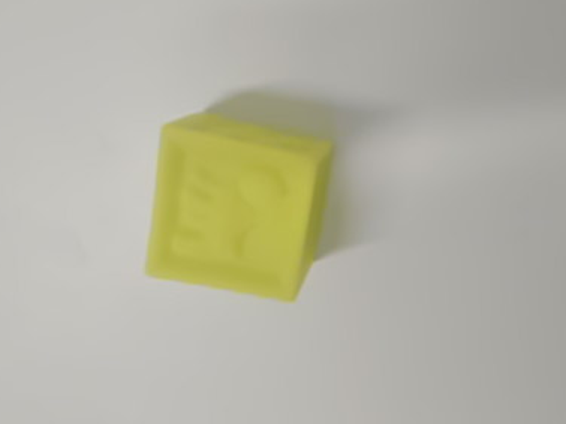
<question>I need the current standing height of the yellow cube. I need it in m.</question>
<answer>0.052 metres</answer>
